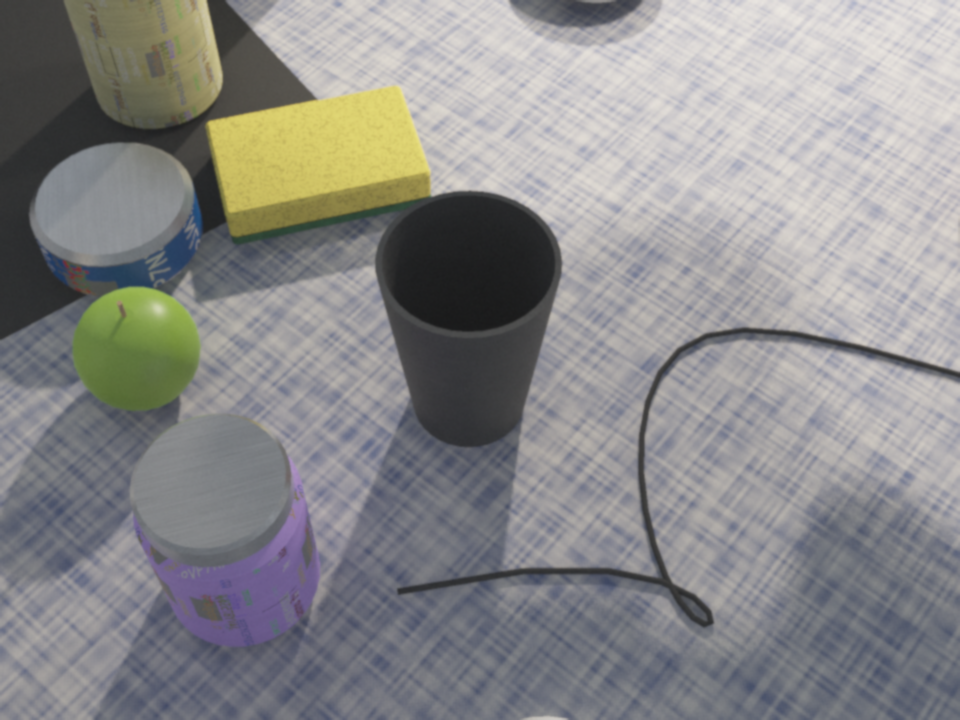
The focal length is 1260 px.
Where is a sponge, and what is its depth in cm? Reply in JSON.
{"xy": [318, 164], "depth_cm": 68.3}
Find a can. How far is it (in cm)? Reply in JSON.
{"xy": [117, 218], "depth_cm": 64.9}
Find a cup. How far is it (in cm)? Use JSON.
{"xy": [468, 288], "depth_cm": 60.6}
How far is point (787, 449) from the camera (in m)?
0.616
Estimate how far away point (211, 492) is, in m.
0.493
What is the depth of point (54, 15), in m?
0.786
